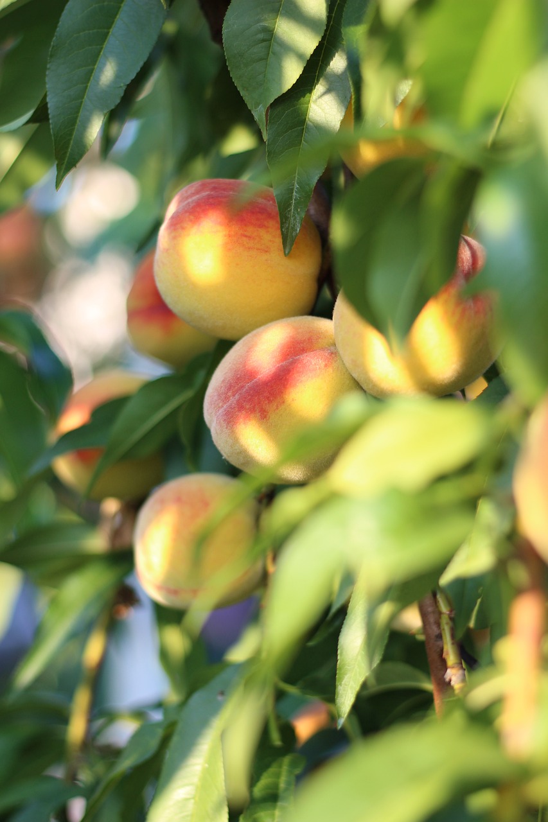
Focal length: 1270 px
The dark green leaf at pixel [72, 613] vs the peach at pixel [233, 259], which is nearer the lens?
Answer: The peach is the nearer one.
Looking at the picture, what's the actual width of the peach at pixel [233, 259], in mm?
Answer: roughly 68 mm
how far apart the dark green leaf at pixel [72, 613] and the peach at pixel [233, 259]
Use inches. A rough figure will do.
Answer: Straight line: 9 in.
